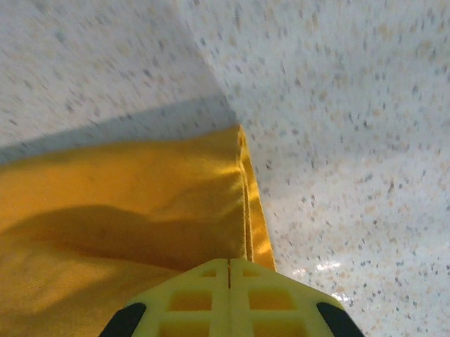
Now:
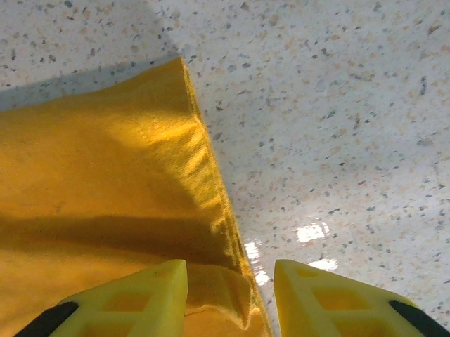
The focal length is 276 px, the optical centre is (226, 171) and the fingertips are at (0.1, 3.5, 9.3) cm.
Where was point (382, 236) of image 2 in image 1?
[409, 289]
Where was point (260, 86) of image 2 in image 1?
[306, 150]
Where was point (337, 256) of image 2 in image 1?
[366, 304]
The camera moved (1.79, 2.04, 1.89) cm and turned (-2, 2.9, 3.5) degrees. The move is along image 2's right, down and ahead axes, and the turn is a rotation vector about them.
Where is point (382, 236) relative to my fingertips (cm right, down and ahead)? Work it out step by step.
Same point in image 1: (409, 289)
Lens distortion: small
With the camera's turn undone = (409, 289) rotated by (2, -2.9, -3.5) degrees = (393, 264)
Parallax in y = 264 - 236 = 28 px
Pixels from centre = 264 - 171 = 93 px
Depth = (focal length × move down - pixels from centre × move ahead) / parallax = (276 × 2.04 - 93 × 1.89) / 28 = (563.04 - 175.77) / 28 = 387.27 / 28 = 13.8 cm
Right of the camera = (x - centre x) × depth / focal length = (382 - 226) × 13.8 / 276 = 7.8 cm
Down from the camera = (y - centre y) × depth / focal length = (236 - 171) × 13.8 / 276 = 3.2 cm
Offset = (right, down, depth) - fingertips = (7.8, 3.2, 13.8) - (0.1, 3.5, 9.3) = (7.7, -0.3, 4.5) cm
If I closed now, would that point be between the fingertips? no
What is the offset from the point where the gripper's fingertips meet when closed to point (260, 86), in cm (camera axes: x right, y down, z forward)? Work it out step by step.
Same point in image 1: (306, 150)
Lens distortion: small
With the camera's turn undone = (306, 150) rotated by (2, -2.9, -3.5) degrees = (290, 136)
Parallax in y = 136 - 86 = 50 px
Pixels from centre = 136 - 171 = -35 px
Depth = (focal length × move down - pixels from centre × move ahead) / parallax = (276 × 2.04 - (-35) × 1.89) / 50 = (563.04 - (-66.15)) / 50 = 629.19 / 50 = 12.6 cm
Right of the camera = (x - centre x) × depth / focal length = (260 - 226) × 12.6 / 276 = 1.6 cm
Down from the camera = (y - centre y) × depth / focal length = (86 - 171) × 12.6 / 276 = -3.9 cm
Offset = (right, down, depth) - fingertips = (1.6, -3.9, 12.6) - (0.1, 3.5, 9.3) = (1.5, -7.4, 3.3) cm
If I closed now, would that point be between the fingertips? no
